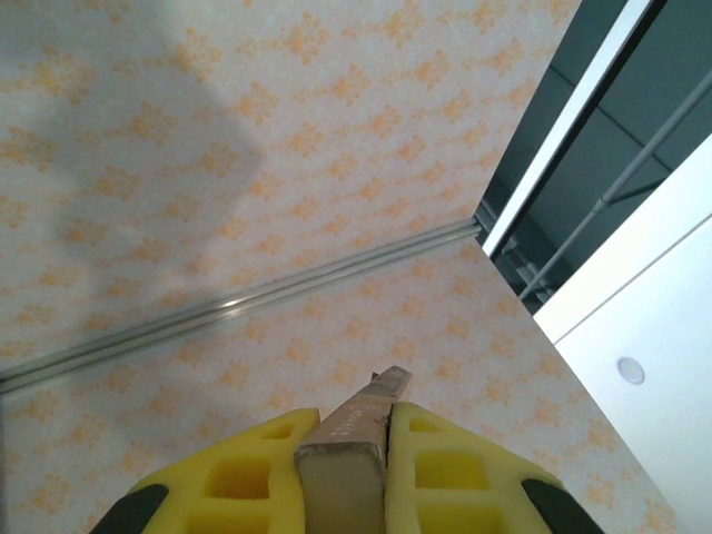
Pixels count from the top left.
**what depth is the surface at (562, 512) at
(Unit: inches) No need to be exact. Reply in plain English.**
The surface at (562, 512) lies at roughly 2 inches from the camera.

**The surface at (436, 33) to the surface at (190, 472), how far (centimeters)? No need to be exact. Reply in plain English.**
The distance of the surface at (436, 33) from the surface at (190, 472) is about 59 centimeters.

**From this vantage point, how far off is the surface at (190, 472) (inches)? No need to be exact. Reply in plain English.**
The z-distance from the camera to the surface at (190, 472) is 3 inches.

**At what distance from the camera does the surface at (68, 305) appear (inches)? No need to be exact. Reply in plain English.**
Seen from the camera, the surface at (68, 305) lies at a depth of 26 inches.

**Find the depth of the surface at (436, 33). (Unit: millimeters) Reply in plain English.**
The surface at (436, 33) lies at roughly 545 millimeters from the camera.

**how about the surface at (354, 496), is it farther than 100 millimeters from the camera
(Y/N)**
N.

